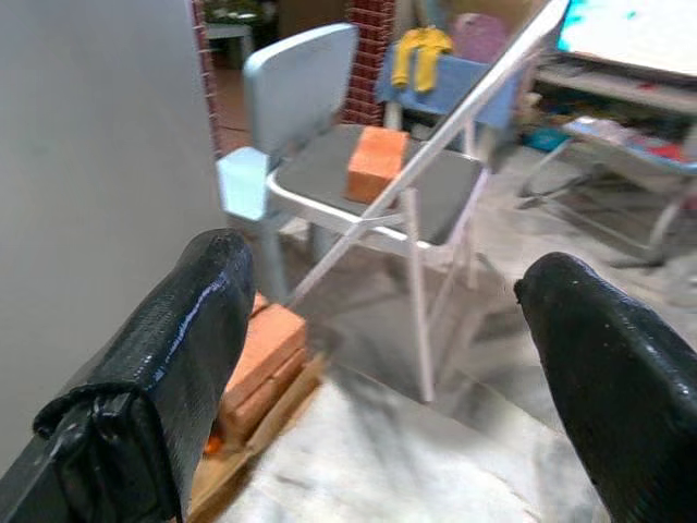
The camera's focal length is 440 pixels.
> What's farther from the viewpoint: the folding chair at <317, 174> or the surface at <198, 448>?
The folding chair at <317, 174> is more distant.
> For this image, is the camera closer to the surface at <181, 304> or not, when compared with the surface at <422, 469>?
yes
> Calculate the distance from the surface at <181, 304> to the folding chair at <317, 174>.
That's roughly 0.843 metres.
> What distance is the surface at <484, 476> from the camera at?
About 0.848 metres.
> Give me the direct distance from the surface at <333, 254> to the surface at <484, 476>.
They're about 0.519 metres apart.
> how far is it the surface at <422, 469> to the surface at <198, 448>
About 0.885 metres.
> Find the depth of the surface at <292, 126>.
0.900 metres, roughly.
